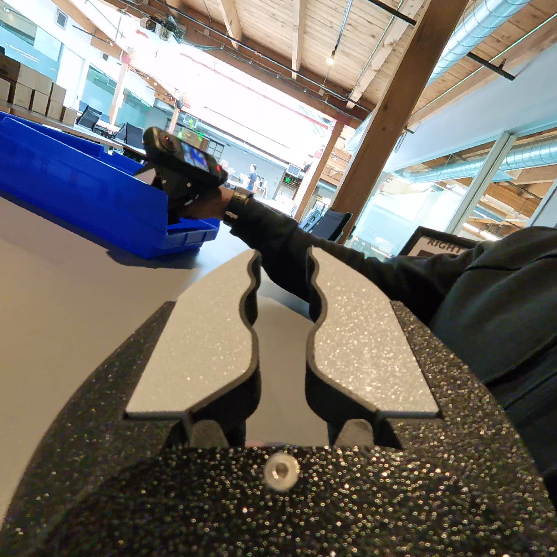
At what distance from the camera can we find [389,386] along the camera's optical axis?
0.069 m

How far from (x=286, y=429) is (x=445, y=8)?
2155 millimetres

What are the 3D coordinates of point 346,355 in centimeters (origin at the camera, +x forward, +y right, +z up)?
(7.6, 1.8, -2.1)

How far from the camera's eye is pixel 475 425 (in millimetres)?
61

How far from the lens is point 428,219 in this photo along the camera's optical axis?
391.0 centimetres

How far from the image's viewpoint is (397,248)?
4255 millimetres

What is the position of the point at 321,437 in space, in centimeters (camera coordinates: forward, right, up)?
(23.6, 3.6, -13.1)

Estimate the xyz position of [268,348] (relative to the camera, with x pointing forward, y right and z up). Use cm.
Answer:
(33.3, -1.1, -8.2)

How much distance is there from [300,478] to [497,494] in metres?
0.035

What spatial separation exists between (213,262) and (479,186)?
318.2cm

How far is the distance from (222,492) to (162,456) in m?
0.015

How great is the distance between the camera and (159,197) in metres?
0.383

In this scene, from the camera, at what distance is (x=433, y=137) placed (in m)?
4.189

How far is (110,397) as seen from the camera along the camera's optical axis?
6.6 centimetres

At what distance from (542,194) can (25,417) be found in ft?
18.059

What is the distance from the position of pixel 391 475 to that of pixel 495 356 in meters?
0.291

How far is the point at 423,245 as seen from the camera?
2.641 feet

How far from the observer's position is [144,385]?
0.069 metres
